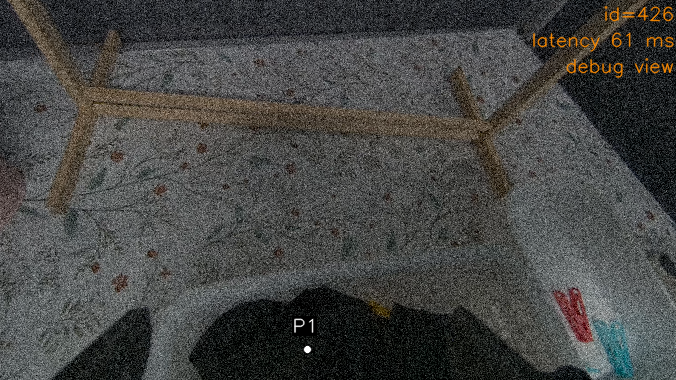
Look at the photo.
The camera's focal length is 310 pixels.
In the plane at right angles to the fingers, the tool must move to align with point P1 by 0.8 cm to the right and 10.9 cm down.
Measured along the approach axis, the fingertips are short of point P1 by 6.0 cm.
